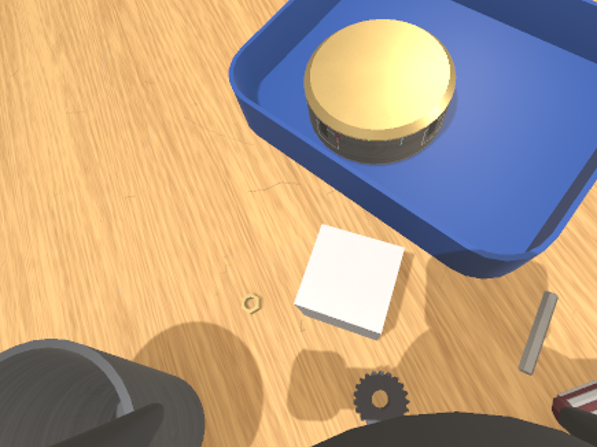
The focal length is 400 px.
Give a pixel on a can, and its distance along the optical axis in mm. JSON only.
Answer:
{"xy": [379, 91], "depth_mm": 219}

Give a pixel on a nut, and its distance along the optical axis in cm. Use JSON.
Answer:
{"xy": [244, 303], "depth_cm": 22.4}

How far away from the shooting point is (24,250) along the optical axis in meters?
0.26

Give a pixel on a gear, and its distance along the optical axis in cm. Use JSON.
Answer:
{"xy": [380, 384], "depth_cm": 18.9}

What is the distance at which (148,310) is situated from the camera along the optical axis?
234 millimetres

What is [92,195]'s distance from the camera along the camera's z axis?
0.874 feet

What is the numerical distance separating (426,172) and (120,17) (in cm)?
27.2

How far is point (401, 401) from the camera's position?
18.5 cm

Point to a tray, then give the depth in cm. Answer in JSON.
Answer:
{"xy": [502, 107], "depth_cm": 24.4}

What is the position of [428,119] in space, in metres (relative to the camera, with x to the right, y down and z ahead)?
(0.069, -0.055, 0.212)

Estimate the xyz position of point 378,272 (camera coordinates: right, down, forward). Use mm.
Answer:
(36, 22, 184)

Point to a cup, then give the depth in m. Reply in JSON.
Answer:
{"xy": [58, 407], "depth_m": 0.179}

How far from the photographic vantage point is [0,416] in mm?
155

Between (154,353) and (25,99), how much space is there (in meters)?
0.22

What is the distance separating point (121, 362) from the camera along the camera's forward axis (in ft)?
0.49

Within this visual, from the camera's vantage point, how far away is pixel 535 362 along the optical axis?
19.5 cm

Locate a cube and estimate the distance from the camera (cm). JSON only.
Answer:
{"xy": [349, 281], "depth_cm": 18.4}

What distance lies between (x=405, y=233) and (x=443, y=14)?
165 millimetres

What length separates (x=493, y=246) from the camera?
21.7cm
